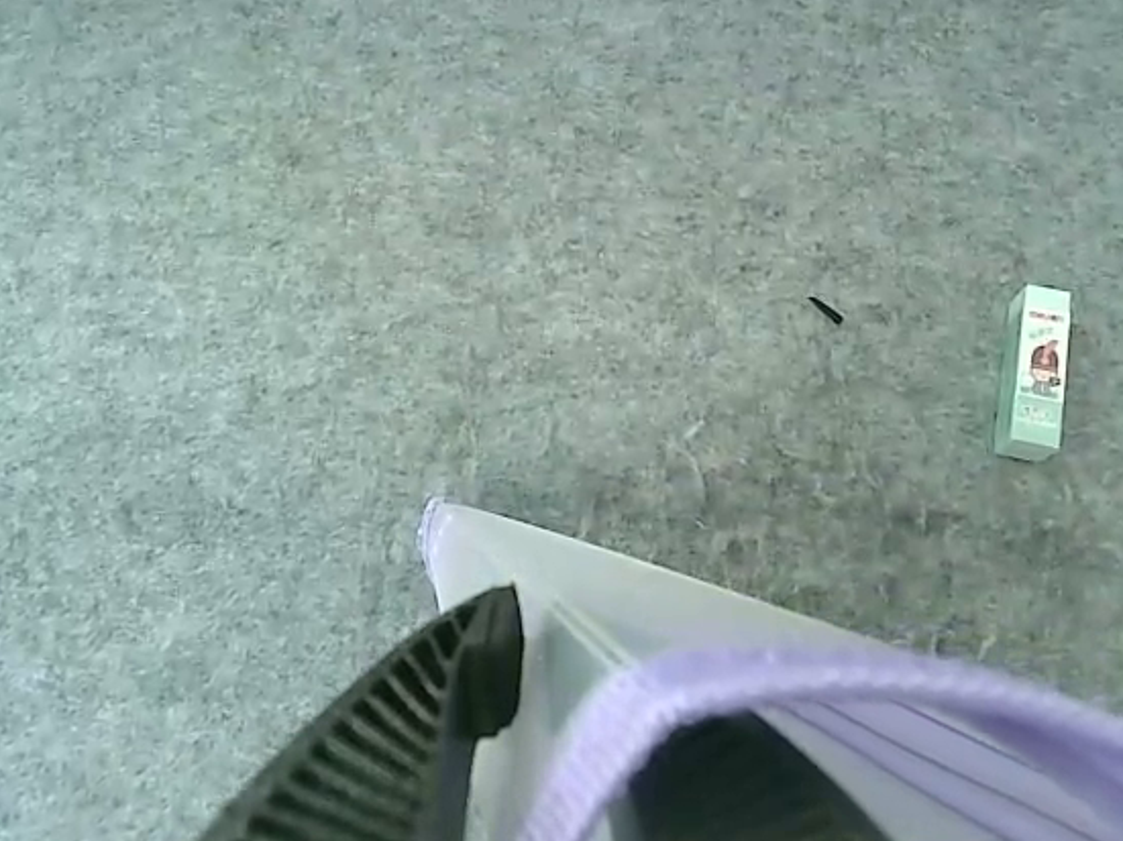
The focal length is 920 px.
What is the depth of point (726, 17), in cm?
30.1
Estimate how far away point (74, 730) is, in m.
0.266
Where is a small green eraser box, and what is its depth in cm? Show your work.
Location: (1038, 324)
Opposite edges: (1025, 458), (1041, 288)
Size in pixels = sqrt((1041 - 1025)**2 + (458 - 288)**2) = 171 px
True size ~ 5.4 cm
Distance = focal length * true size / size in pixels = 920 * 5.4 / 171 = 29.1 cm
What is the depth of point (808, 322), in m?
0.297
